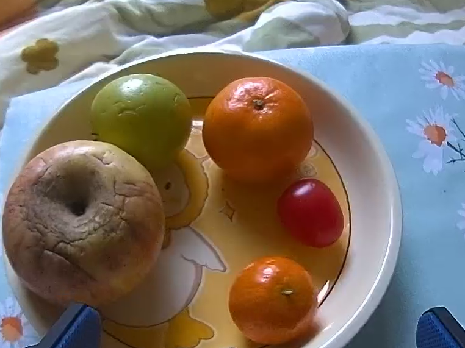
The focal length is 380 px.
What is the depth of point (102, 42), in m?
0.541
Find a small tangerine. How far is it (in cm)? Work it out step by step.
Position in the image: (273, 300)
Edge pixels: (230, 313), (316, 288)
Apparent size = sqrt((316 - 230)^2 + (313 - 288)^2) = 90 px
Physical size: about 3.6 cm
Distance = focal length * physical size / apparent size = 380 * 3.6 / 90 = 15.2 cm
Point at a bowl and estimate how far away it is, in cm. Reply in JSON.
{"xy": [376, 169], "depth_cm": 19.0}
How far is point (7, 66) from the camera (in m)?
0.473
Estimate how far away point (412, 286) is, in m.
0.190
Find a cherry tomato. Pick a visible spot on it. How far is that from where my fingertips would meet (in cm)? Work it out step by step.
Where the fingertips would meet: pixel (259, 297), depth: about 13.1 cm
Cherry tomato: pixel (310, 213), depth: about 17.5 cm
Ahead = object depth - fingertip depth = 17.5 - 13.1 = 4.4 cm
Right of the fingertips: about 2.4 cm
Down from the fingertips: about -2.8 cm
Total distance = sqrt(ahead^2 + right^2 + down^2) = sqrt(4.4^2 + 2.4^2 + (-2.8)^2) = 5.7 cm
